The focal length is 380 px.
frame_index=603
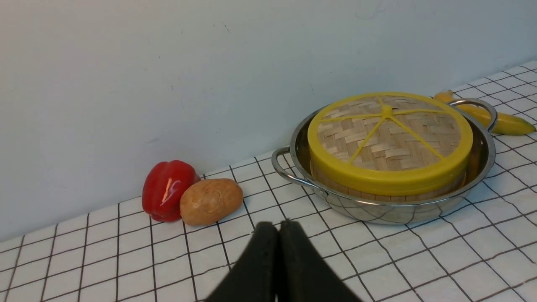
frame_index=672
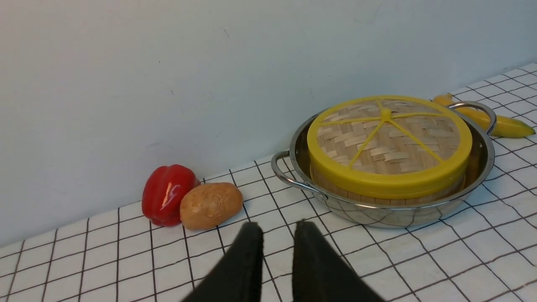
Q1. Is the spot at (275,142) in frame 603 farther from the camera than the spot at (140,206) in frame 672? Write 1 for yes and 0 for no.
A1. 1

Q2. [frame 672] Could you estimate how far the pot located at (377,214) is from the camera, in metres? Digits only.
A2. 0.452

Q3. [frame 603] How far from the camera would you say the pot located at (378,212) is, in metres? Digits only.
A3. 0.454

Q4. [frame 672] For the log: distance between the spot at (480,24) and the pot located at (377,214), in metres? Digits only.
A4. 0.506

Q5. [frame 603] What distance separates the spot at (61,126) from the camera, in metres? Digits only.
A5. 0.540

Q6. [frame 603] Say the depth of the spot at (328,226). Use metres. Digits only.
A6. 0.514

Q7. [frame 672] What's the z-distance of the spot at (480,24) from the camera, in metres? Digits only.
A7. 0.730

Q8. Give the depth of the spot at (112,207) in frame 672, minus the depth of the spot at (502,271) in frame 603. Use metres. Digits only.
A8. 0.208

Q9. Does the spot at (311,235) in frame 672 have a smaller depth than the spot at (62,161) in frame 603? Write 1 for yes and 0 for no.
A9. 1

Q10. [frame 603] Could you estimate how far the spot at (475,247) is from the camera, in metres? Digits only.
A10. 0.455

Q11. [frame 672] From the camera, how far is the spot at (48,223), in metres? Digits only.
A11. 0.605

